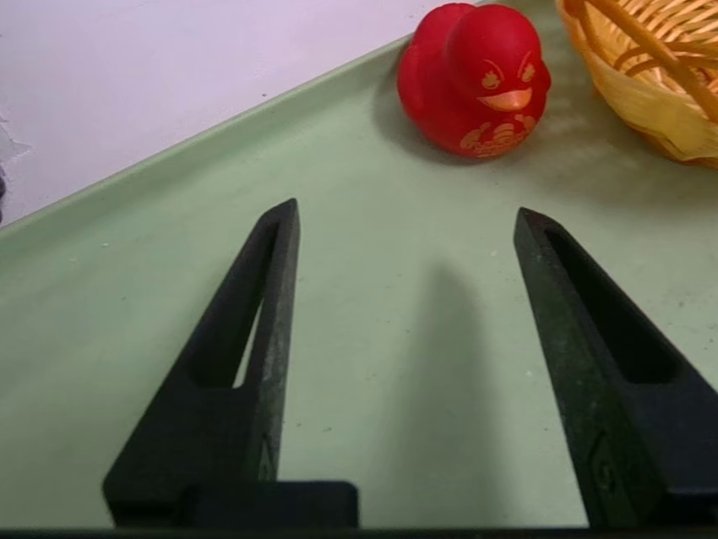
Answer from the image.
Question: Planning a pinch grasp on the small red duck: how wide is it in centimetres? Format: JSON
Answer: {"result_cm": 4.3}

